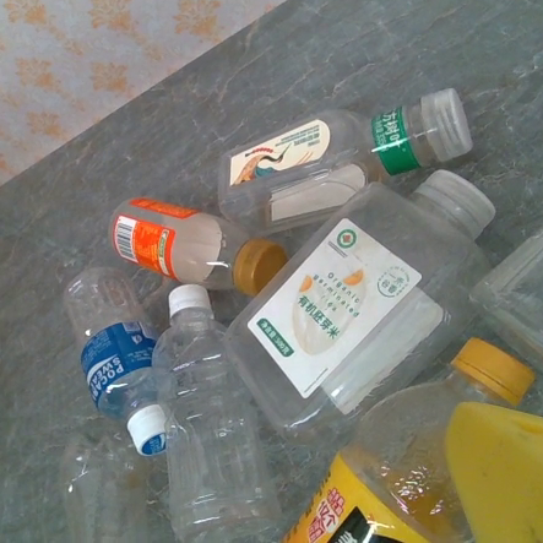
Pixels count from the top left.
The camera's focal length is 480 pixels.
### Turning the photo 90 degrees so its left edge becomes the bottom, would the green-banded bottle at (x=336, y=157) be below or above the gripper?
Above.

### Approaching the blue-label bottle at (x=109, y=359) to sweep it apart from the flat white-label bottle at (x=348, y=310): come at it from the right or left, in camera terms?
Right.

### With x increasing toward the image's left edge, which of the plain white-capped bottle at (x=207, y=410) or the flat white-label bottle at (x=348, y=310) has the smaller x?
The flat white-label bottle.

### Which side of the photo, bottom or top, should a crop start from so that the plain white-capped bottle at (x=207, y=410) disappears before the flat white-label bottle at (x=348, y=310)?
Bottom.

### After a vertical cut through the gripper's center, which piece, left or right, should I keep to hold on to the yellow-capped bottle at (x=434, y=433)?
Right.

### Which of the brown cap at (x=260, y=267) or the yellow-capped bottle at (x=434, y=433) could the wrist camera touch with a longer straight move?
The brown cap.

